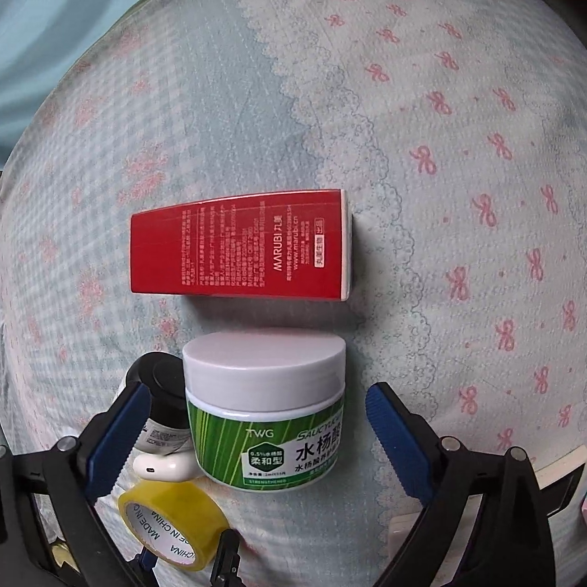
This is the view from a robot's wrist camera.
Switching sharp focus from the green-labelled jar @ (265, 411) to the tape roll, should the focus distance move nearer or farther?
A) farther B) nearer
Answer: A) farther
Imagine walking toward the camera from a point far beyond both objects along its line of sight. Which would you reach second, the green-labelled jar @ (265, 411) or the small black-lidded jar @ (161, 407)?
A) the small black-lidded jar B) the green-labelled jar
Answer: B) the green-labelled jar
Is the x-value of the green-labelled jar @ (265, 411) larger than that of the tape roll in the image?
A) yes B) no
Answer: A) yes
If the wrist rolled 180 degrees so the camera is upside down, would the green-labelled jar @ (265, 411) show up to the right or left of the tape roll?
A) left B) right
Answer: A) left
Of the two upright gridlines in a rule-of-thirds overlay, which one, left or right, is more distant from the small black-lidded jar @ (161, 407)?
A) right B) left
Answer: A) right
